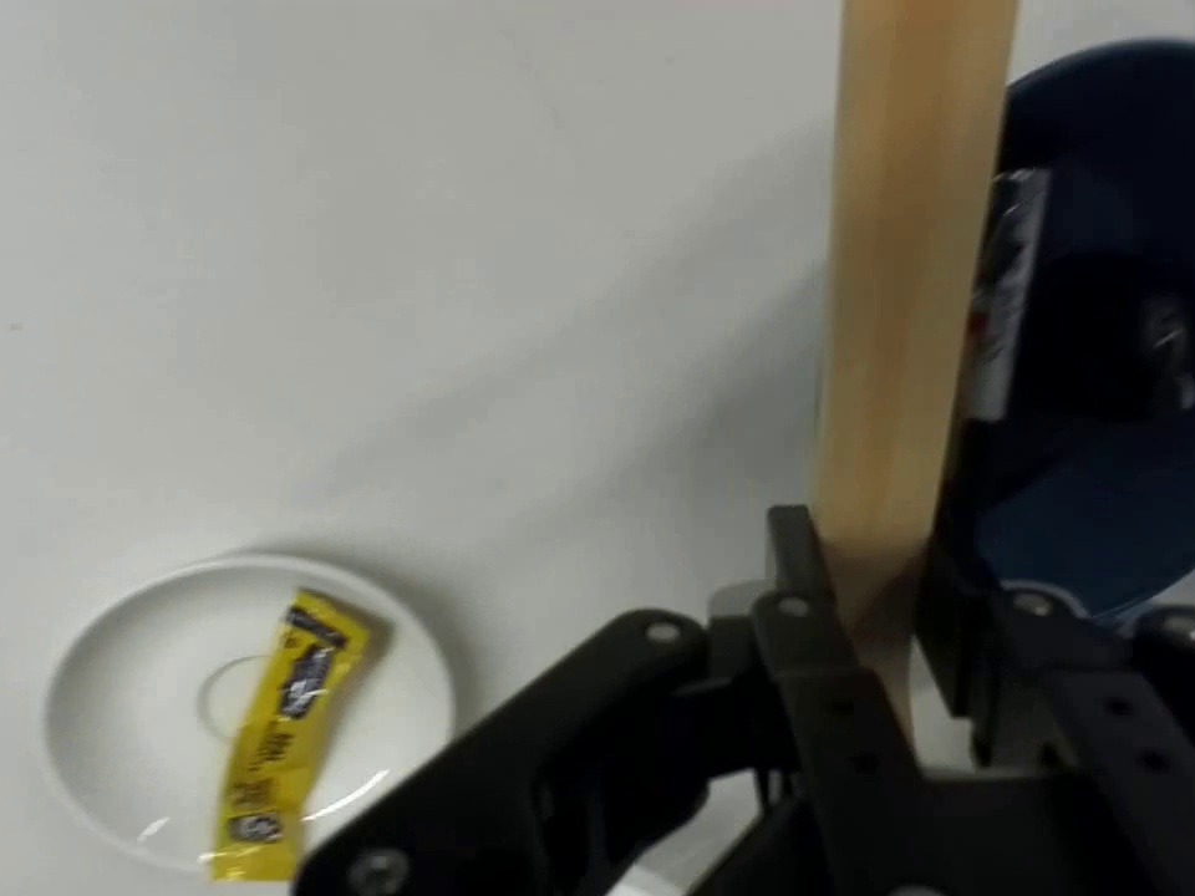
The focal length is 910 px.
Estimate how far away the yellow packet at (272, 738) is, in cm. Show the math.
Actual size ≈ 2.7 cm
Edges: (239, 728), (321, 755)
Size in the image = √((321 − 239)² + (755 − 728)²) = 86 px
Depth = focal length × actual size / size in the image = 910 × 2.7 / 86 = 28.6 cm
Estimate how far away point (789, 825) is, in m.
0.088
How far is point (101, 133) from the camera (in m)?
0.241
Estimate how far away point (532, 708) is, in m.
0.105
